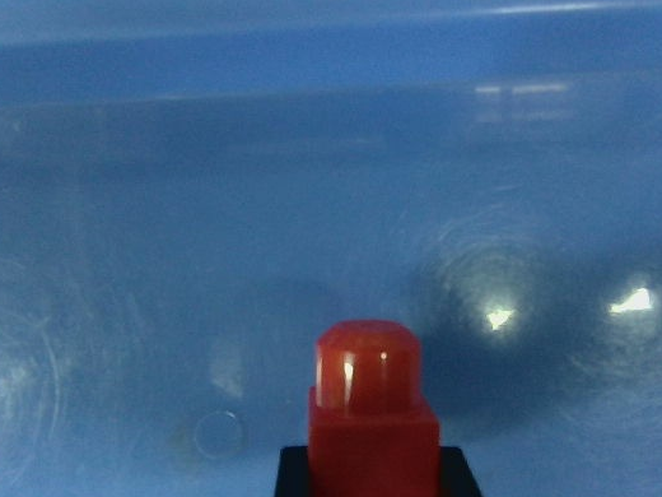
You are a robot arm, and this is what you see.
What's the range from the camera to the surface at x=490, y=414? In cm, please. Roughly is fine. Digits only. 20
What is the distance between the surface at x=8, y=303 and the surface at x=607, y=301, measured point to point? In cm, please. Roughly is fine. Digits only. 20
Distance of the surface at x=560, y=133 from the lens? In cm, please. Roughly is fine. Digits only. 20
Give me the depth of the surface at x=607, y=301. In cm, please. Roughly is fine. Digits only. 20
